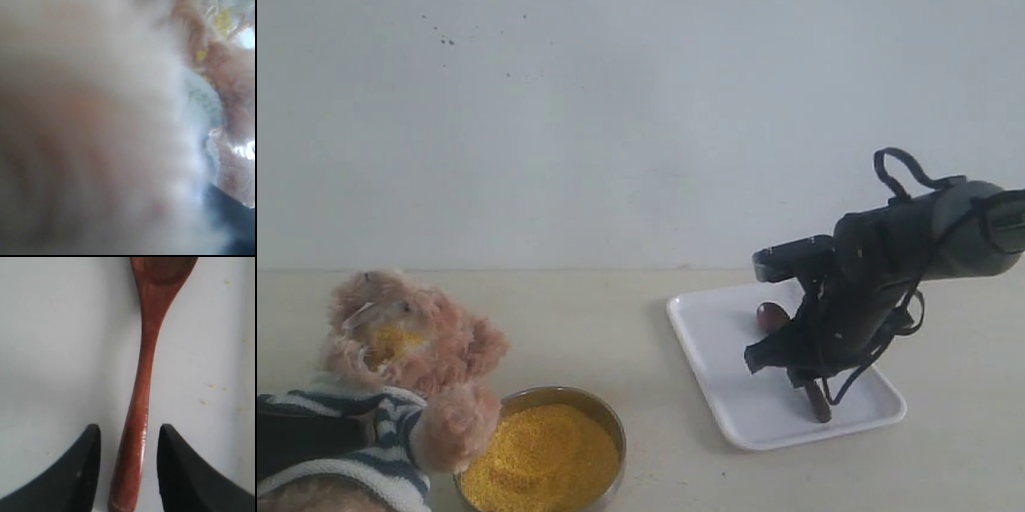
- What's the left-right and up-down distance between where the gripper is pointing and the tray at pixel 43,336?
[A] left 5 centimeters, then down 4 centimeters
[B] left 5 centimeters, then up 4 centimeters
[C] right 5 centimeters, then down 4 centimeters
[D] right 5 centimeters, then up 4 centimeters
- B
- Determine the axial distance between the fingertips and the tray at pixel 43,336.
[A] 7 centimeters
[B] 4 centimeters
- B
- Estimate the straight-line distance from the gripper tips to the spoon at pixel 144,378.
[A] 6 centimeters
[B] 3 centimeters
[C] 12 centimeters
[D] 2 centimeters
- B
